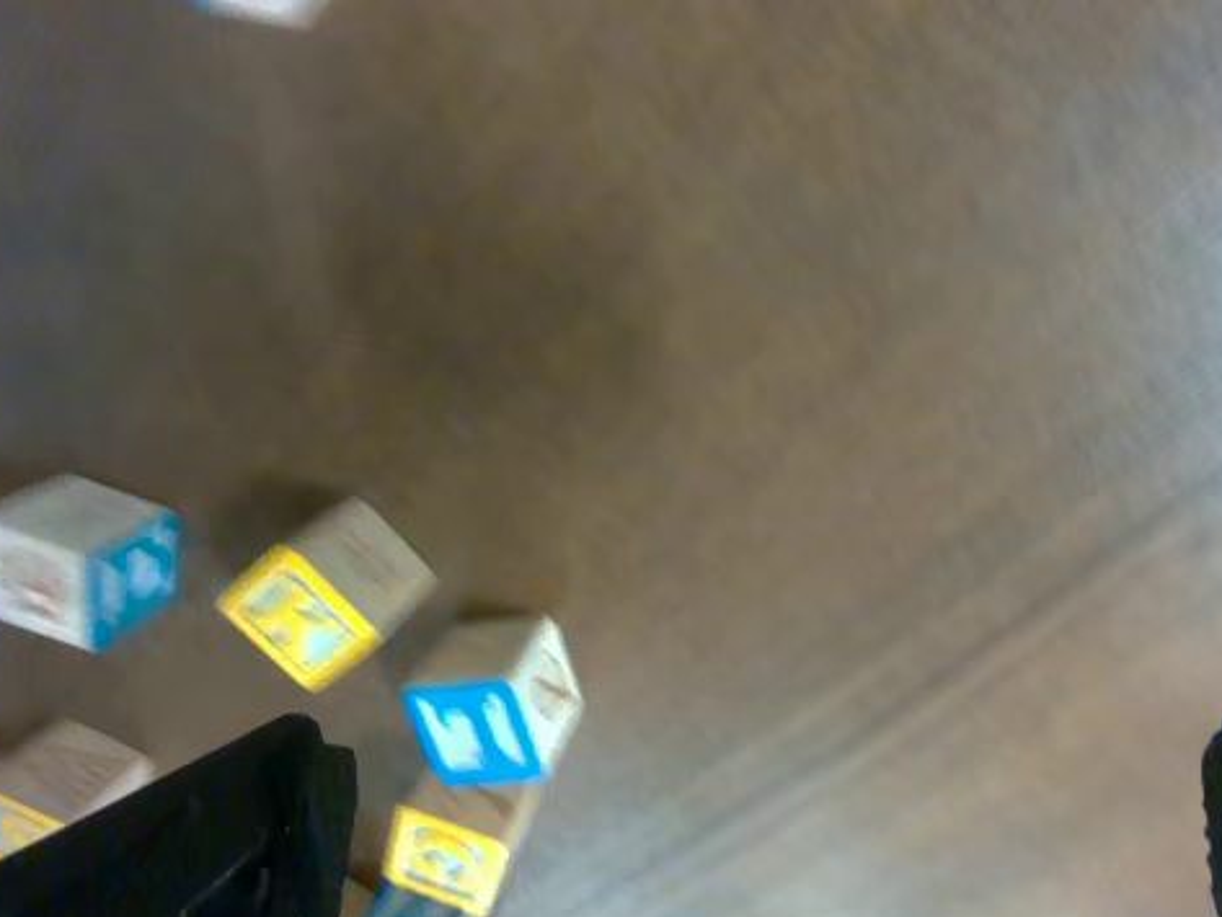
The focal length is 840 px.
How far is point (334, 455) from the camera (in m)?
0.223
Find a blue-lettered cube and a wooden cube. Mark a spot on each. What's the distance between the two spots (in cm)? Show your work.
Blue-lettered cube: at (71, 546), depth ≈ 20.8 cm
Wooden cube: at (337, 585), depth ≈ 20.1 cm
Offset in the image plane ≈ 7.1 cm
Depth offset = 20.8 - 20.1 = 0.7 cm
Total distance = √(offset in the image plane² + depth offset²) = √(7.1² + 0.7²) = 7.1 cm
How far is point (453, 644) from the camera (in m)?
0.225
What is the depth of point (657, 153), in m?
0.185
